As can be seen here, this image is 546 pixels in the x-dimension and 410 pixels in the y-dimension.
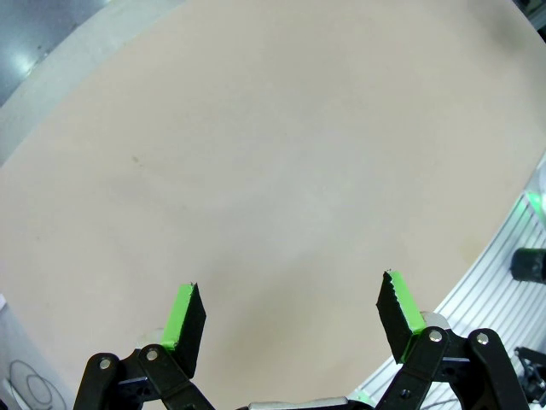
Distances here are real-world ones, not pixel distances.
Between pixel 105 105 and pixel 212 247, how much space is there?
25.5 cm

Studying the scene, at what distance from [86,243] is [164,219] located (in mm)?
120

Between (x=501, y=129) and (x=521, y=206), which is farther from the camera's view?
(x=521, y=206)

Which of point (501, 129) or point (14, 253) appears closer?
point (14, 253)

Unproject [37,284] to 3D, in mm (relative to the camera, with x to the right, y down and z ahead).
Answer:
(-346, 109, 353)

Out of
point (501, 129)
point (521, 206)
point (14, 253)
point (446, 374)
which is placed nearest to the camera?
point (446, 374)

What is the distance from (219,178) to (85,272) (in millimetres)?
226

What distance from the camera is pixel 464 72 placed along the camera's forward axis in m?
0.431

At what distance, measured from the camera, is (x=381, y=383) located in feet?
1.709

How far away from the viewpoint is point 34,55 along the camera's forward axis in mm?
1224

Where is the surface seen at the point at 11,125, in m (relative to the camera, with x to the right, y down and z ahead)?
(-0.661, -0.213, 0.560)

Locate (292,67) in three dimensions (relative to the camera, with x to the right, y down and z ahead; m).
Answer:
(0.027, -0.199, 0.405)

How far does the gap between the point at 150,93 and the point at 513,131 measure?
613 millimetres

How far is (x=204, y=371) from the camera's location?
0.365 m

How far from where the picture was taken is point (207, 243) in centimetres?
37.9

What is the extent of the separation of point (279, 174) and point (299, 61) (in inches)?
6.65

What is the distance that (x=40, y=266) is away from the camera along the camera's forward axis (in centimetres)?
35.6

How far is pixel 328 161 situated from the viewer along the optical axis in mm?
398

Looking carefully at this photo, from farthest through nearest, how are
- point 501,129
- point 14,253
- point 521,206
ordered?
1. point 521,206
2. point 501,129
3. point 14,253

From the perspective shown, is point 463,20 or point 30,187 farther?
point 463,20

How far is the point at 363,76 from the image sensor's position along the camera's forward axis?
0.412 m

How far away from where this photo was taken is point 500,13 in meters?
0.462

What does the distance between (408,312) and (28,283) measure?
49.0 centimetres
